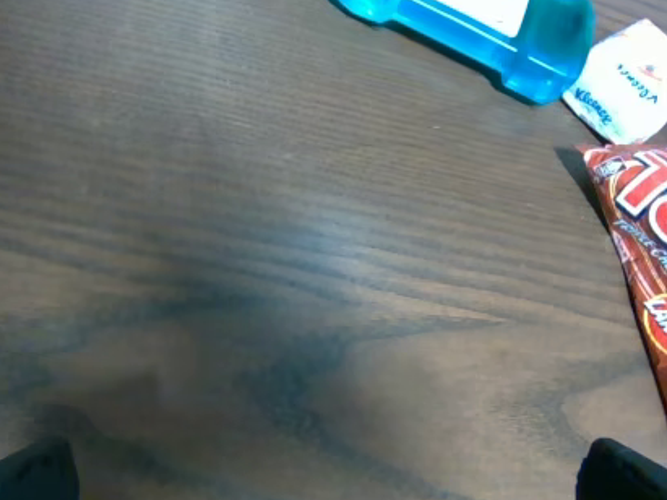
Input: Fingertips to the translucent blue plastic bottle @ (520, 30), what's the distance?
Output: The gap is 24.4 cm.
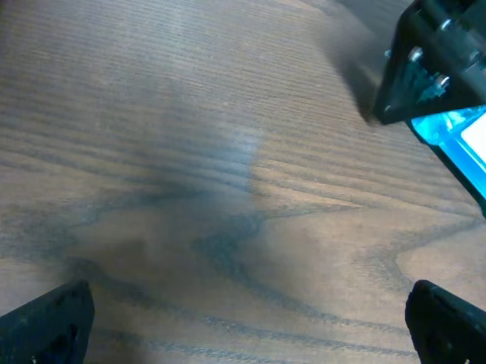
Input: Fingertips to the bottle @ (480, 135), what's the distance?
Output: The gap is 22.7 cm.
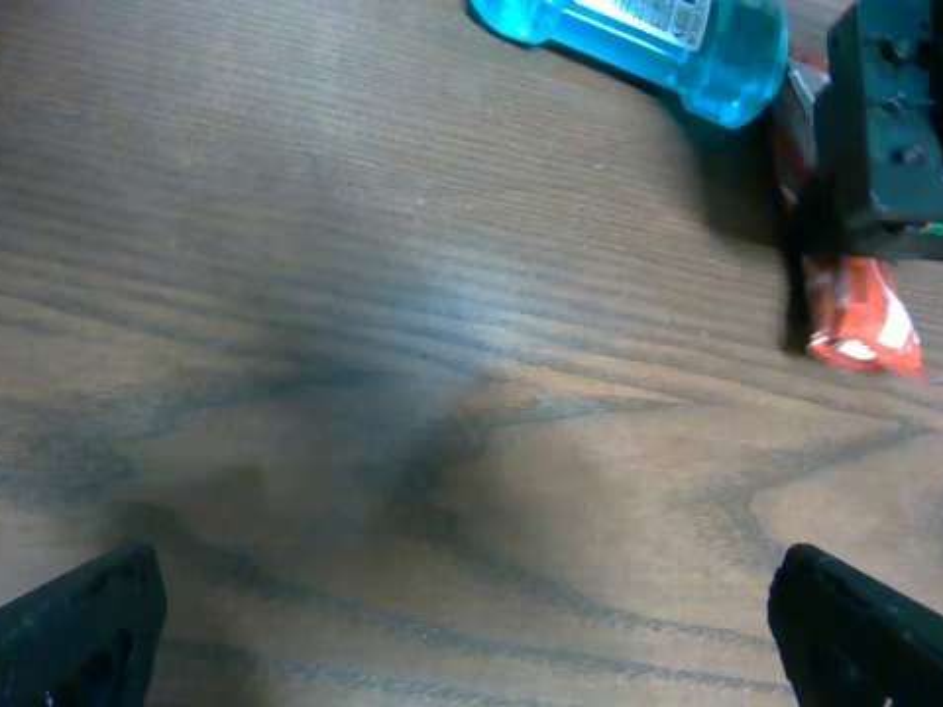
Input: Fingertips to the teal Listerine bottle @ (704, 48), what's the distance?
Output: The gap is 24.0 cm.
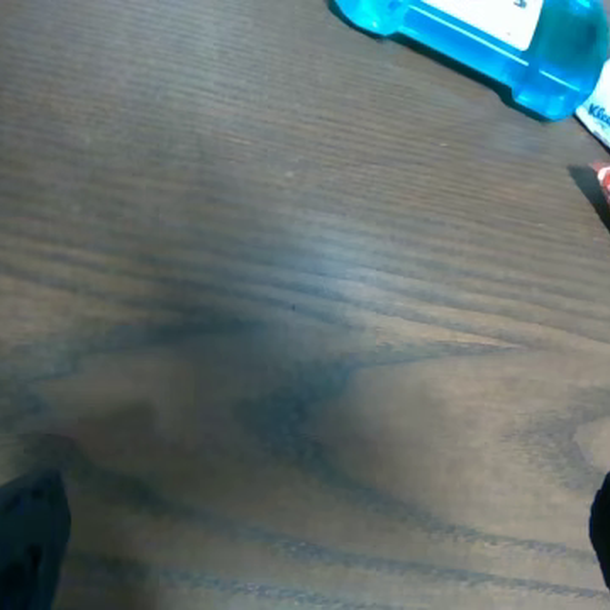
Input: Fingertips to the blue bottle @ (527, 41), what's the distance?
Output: The gap is 23.7 cm.
